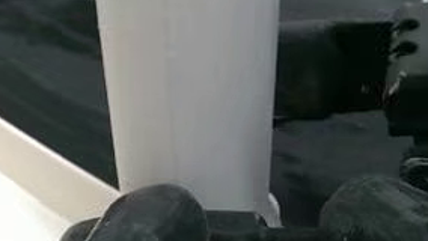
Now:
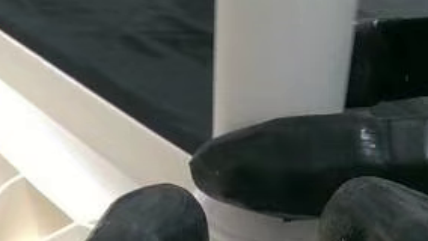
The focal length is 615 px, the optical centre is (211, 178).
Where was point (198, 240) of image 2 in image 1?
on the gripper
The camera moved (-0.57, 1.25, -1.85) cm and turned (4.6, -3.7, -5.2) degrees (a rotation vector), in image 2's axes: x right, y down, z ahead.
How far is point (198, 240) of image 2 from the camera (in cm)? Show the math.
In image 1: it moves with the camera, so can't triangulate
Depth ≈ 9.7 cm
